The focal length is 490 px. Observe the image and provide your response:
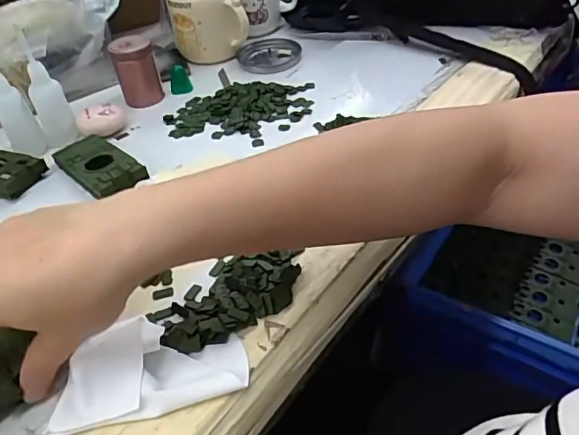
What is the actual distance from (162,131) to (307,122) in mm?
150

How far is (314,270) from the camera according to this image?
0.341 metres

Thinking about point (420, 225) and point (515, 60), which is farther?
point (515, 60)

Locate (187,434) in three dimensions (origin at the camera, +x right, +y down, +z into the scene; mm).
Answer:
(-55, 117, 262)

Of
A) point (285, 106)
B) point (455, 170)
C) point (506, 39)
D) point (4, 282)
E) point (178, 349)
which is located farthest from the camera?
point (506, 39)

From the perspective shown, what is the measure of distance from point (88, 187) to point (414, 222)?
0.281 m

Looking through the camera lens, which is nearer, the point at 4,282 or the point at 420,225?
the point at 4,282

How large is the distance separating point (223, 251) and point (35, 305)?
91 millimetres

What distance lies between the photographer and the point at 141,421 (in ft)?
0.882

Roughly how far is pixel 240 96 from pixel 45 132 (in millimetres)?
200

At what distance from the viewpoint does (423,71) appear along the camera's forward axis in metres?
0.570

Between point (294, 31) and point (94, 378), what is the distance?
0.513 metres

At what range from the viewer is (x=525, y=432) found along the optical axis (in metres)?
0.267

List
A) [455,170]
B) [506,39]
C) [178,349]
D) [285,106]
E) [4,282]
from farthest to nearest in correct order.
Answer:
[506,39] > [285,106] > [178,349] > [455,170] > [4,282]

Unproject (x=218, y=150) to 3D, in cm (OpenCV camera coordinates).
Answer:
(-7.0, -6.6, 47.8)

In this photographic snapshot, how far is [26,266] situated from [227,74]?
39.8 cm

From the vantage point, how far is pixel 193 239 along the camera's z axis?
236mm

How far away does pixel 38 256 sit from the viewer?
229 millimetres

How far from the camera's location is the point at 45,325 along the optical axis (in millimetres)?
232

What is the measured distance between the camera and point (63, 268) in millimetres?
223

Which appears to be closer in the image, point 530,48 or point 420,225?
point 420,225

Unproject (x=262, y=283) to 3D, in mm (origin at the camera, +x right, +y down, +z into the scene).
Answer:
(-18, 44, 326)

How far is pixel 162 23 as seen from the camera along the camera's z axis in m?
0.670
